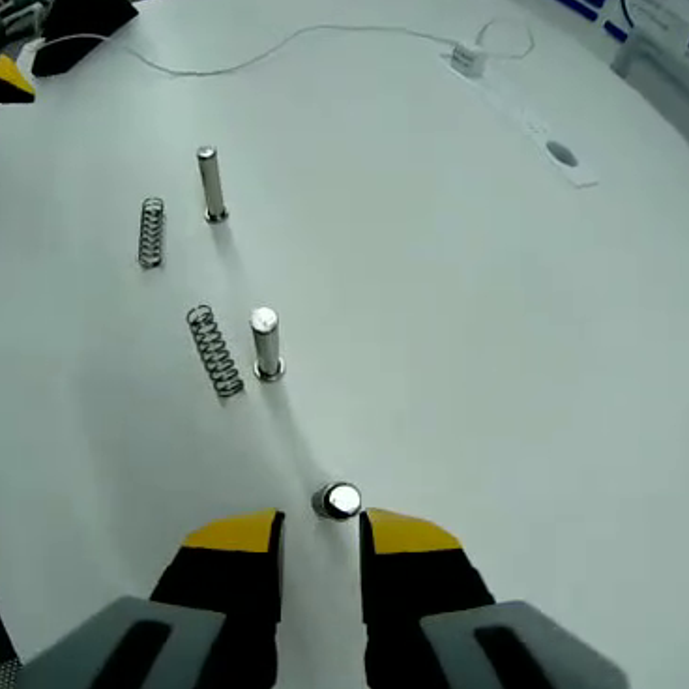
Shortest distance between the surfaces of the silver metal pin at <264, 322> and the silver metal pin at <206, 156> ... 104 millimetres
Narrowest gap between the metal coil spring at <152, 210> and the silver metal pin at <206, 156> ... 29 millimetres
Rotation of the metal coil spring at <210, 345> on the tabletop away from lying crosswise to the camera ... 61°
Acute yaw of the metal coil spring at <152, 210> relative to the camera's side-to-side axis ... 81°
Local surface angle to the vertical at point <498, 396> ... 90°
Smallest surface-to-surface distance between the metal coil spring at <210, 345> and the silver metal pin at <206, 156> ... 66 millimetres
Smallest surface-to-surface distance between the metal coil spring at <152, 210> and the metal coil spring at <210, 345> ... 42 millimetres
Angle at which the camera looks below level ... 65°
